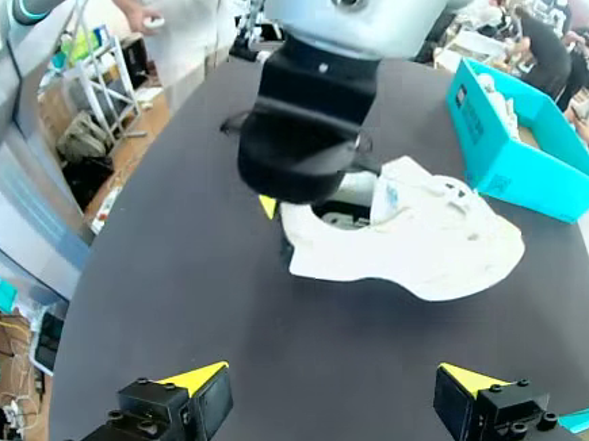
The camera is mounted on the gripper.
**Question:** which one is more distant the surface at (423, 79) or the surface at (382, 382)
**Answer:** surface at (423, 79)

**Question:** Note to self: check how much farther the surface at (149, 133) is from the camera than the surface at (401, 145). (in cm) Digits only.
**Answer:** 130.4

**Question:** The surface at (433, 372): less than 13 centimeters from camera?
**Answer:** No.

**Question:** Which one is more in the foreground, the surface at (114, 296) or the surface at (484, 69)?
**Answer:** surface at (114, 296)

